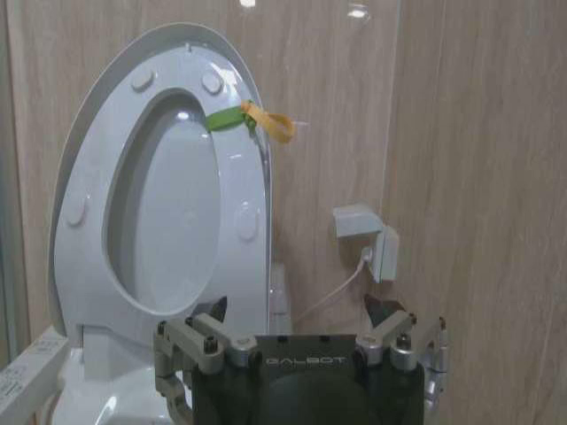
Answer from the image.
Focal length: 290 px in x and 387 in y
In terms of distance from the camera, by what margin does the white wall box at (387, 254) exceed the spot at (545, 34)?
~36.3 centimetres

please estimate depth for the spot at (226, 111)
~50.4 centimetres

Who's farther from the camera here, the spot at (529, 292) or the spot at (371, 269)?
The spot at (371, 269)

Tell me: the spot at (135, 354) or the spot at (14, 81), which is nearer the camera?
The spot at (135, 354)

